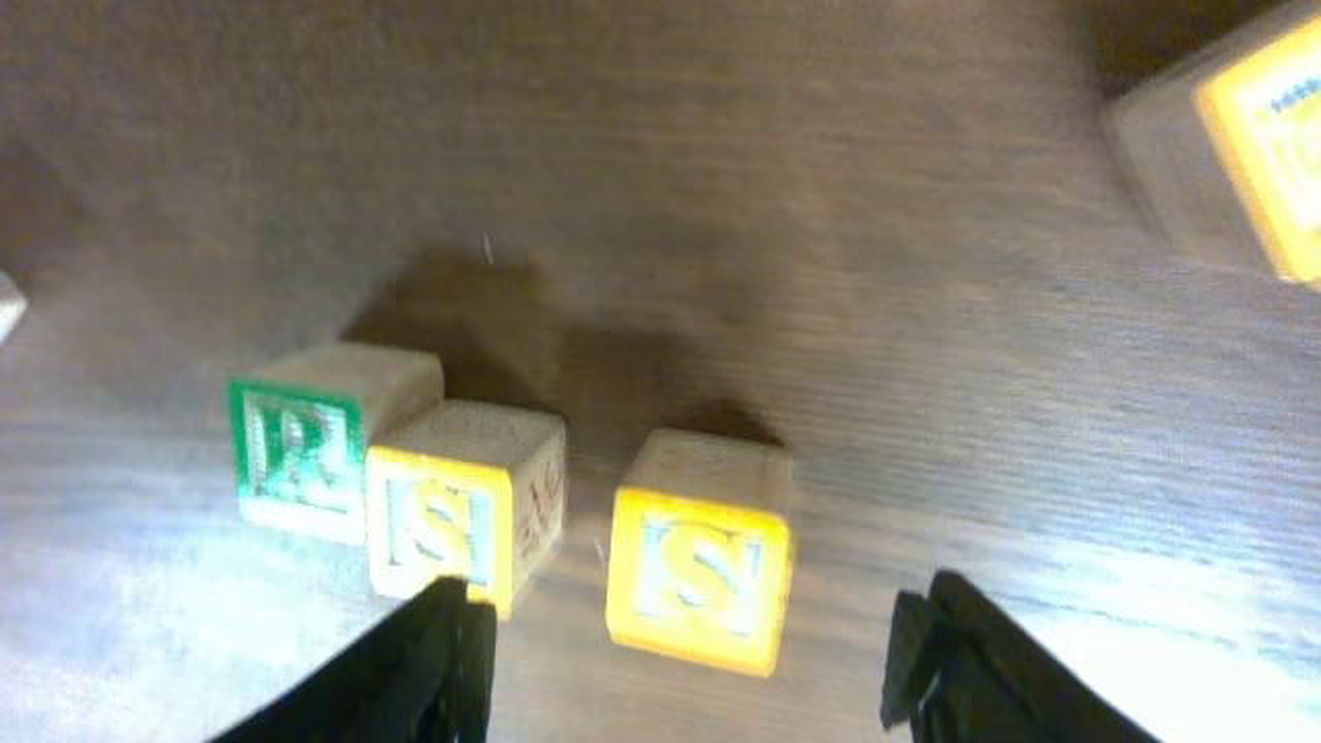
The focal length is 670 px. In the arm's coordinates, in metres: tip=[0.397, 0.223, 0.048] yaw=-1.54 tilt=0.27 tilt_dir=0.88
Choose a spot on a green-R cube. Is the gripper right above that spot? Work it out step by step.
Green-R cube: at (345, 391)
Where the gripper would land: (684, 529)
Gap right in the image ~ -0.067 m
Gap up in the image ~ 0.021 m
Image right, in the arm's axes = (cos(yaw), sin(yaw)) = (cos(-1.54), sin(-1.54)) = (0.031, -1.000)
Image up, in the arm's axes = (-sin(yaw), cos(yaw)) = (1.000, 0.031)
Move = gap right * image right + gap up * image up = -0.067 * (0.031, -1.000) + 0.021 * (1.000, 0.031) = (0.019, 0.068) m
Goal = tip + move = (0.397, 0.223) + (0.019, 0.068) = (0.416, 0.291) m
Distance to move = sqrt(0.019**2 + 0.068**2) = 0.071 m
Lined up (within 0.02 m)? 0.071 >= 0.02, so no
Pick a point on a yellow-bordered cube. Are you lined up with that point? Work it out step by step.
Yellow-bordered cube: at (698, 537)
Where the gripper would land: (684, 529)
Gap right in the image ~ 0.002 m
Gap up in the image ~ -0.001 m
Image right, in the arm's axes = (cos(yaw), sin(yaw)) = (cos(-1.54), sin(-1.54)) = (0.031, -1.000)
Image up, in the arm's axes = (-sin(yaw), cos(yaw)) = (1.000, 0.031)
Move = gap right * image right + gap up * image up = 0.002 * (0.031, -1.000) + (-0.001) * (1.000, 0.031) = (-0.001, -0.002) m
Goal = tip + move = (0.397, 0.223) + (-0.001, -0.002) = (0.396, 0.221) m
Distance to move = sqrt((-0.001)**2 + (-0.002)**2) = 0.002 m
Lined up (within 0.02 m)? 0.002 < 0.02, so yes
